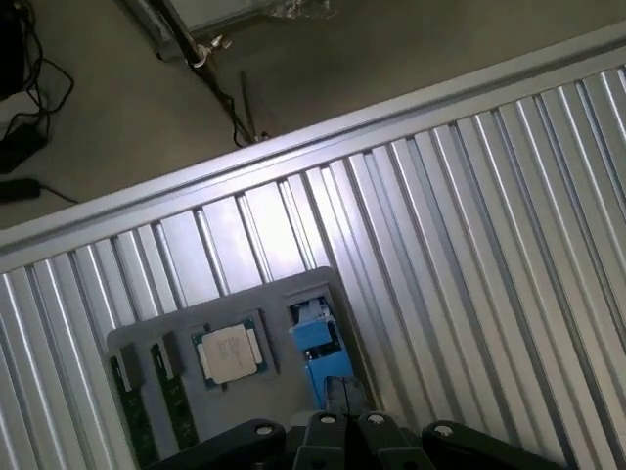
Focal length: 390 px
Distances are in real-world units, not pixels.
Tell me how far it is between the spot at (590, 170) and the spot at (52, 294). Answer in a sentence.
In the real scene, the spot at (590, 170) and the spot at (52, 294) are separated by 0.489 metres, point to point.
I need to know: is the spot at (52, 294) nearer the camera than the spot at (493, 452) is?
no
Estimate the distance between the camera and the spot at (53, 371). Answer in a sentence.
The camera is separated from the spot at (53, 371) by 0.334 metres.
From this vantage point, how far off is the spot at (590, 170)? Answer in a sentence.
The scene depth at the spot at (590, 170) is 0.339 metres.
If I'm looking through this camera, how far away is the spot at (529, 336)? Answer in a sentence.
The distance between the lens and the spot at (529, 336) is 0.332 metres.
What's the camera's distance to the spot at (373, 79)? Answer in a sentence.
The spot at (373, 79) has a depth from the camera of 1.187 metres.
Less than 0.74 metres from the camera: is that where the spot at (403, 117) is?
yes
